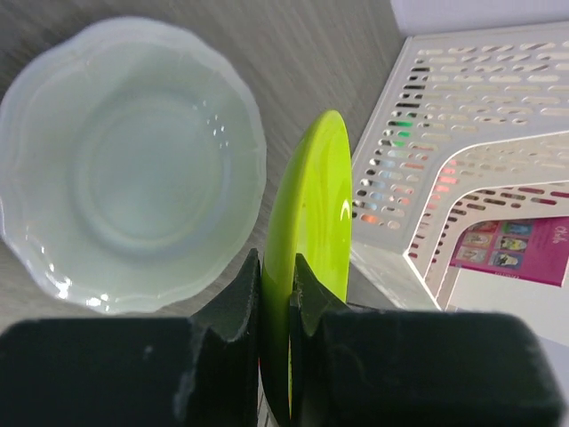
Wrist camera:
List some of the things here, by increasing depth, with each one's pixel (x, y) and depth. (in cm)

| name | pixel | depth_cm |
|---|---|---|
| white scalloped plate | [132, 161] | 18.7 |
| white plastic basket | [457, 115] | 32.8 |
| pink box | [537, 251] | 38.2 |

